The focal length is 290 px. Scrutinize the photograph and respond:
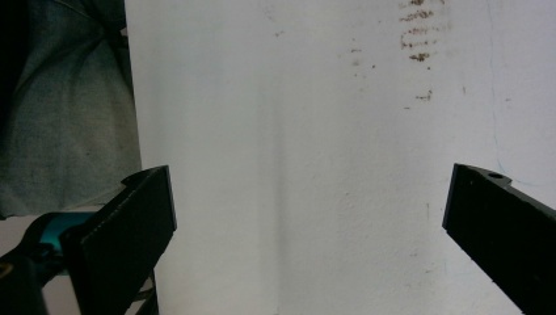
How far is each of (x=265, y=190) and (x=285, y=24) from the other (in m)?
0.14

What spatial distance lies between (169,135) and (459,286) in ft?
0.93

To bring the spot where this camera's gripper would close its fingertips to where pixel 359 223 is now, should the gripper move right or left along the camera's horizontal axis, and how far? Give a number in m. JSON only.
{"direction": "right", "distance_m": 0.062}

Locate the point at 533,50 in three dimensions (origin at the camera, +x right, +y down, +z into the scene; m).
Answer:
(0.218, -0.092, 0.241)

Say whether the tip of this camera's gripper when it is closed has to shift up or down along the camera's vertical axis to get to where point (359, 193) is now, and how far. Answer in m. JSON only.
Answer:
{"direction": "down", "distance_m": 0.022}

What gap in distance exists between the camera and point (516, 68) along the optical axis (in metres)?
0.24

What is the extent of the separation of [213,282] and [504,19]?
1.093ft

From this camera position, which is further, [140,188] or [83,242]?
[140,188]

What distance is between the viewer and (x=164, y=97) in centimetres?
23.4

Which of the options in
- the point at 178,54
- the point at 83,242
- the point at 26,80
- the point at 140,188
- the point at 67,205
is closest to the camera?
the point at 83,242

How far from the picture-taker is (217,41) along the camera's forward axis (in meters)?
0.23

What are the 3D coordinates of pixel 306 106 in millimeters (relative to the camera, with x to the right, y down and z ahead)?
(24, -43, 237)

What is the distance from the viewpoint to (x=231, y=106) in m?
0.23

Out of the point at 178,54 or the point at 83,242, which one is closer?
the point at 83,242

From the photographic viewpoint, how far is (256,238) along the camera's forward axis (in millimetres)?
241

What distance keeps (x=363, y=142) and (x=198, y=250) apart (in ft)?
0.55

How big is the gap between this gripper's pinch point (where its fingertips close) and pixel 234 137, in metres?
0.13

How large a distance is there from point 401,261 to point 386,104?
136 mm

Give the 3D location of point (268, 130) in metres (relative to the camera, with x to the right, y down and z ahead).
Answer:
(-0.007, -0.023, 0.237)

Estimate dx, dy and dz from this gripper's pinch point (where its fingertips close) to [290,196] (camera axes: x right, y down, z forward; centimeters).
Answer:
(0.2, 2.4, 12.8)

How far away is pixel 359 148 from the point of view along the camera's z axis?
0.788ft

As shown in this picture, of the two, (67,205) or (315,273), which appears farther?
(67,205)

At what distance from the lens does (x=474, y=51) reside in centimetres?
24.0

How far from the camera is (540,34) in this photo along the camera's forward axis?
241 millimetres

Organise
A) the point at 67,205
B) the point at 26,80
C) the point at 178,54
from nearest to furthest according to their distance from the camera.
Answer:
1. the point at 178,54
2. the point at 26,80
3. the point at 67,205

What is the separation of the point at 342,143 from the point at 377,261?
106 millimetres

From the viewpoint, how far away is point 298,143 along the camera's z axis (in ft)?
0.78
